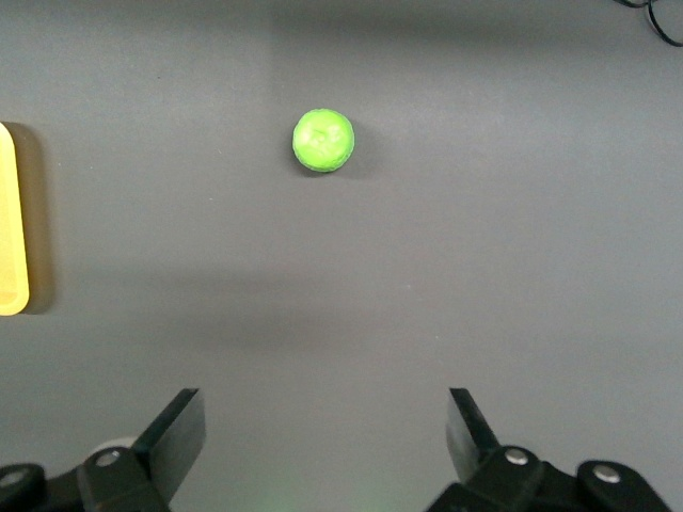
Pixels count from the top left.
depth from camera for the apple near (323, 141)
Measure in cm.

approximately 46.1 centimetres

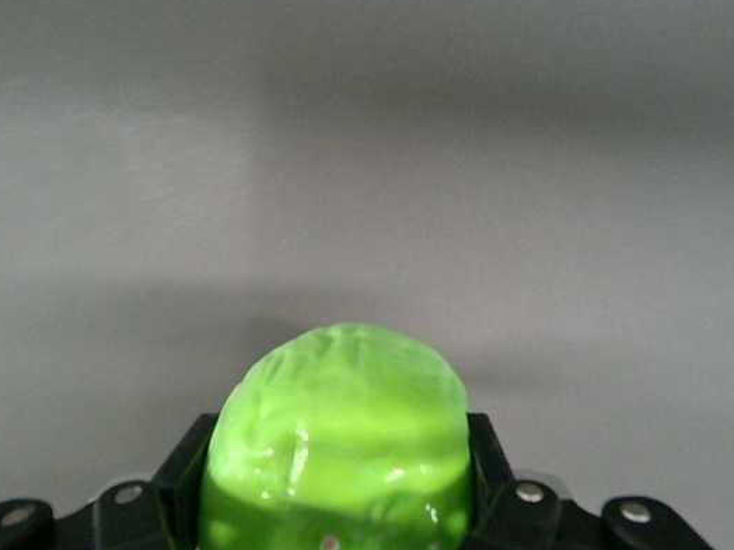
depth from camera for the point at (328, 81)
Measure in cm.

approximately 26.7 centimetres

